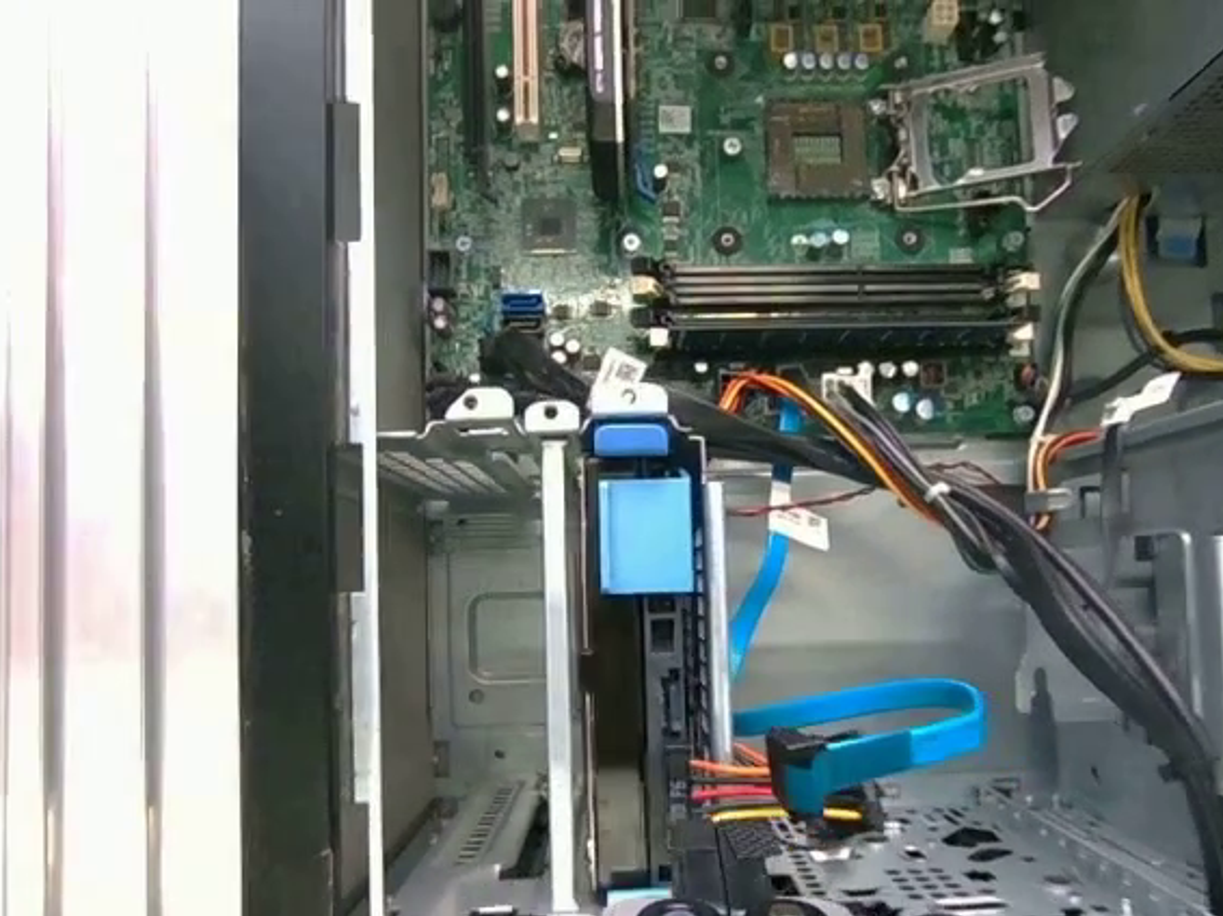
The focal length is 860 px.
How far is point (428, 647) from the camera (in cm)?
34.3
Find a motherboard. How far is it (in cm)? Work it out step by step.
Pixel: (707, 189)
Endpoints: (431, 218), (1027, 218)
Size in the image = 1027 - 431 = 596 px
True size: about 24.2 cm
Distance from the camera = focal length * true size / size in the image = 860 * 24.2 / 596 = 34.9 cm
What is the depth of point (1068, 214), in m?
0.359
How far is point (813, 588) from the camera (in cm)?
35.7
